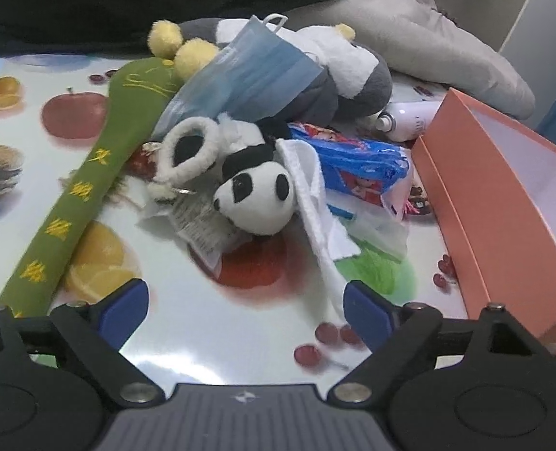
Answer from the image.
How far back from the lens is the blue face mask near (248, 79)?
=> 0.30 meters.
Does the spot at (197, 86) lie farther from the camera than the spot at (283, 8)? Yes or no?
=> No.
Looking at this photo, is the spot at (482, 114) farther from the camera than the spot at (288, 184)? Yes or no?
=> Yes.
Does the gap between the lens and the spot at (348, 166) exceed 0.26 meters? Yes or no?
=> Yes.
The spot at (406, 290) is less than 0.7 meters from camera, true? Yes or no?
=> Yes.
